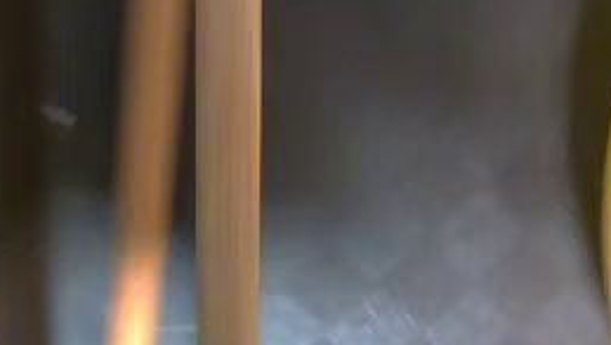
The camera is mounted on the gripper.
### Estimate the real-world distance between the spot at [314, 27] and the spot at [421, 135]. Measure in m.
About 0.025 meters.

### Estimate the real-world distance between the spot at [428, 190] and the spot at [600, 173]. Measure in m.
About 0.030 meters.

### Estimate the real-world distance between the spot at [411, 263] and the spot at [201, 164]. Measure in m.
About 0.042 meters.

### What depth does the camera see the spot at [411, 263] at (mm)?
About 134 millimeters.

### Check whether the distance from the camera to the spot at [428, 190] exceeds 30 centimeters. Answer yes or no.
No.

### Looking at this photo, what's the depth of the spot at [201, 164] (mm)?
About 116 millimeters.

